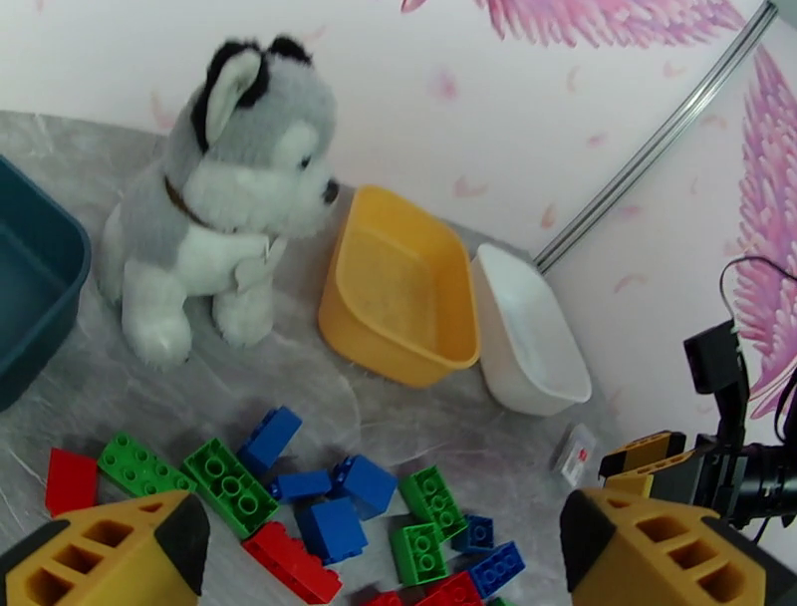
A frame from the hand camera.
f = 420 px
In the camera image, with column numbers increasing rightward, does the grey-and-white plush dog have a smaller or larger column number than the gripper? Smaller.
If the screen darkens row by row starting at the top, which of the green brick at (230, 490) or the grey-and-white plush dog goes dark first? The grey-and-white plush dog.
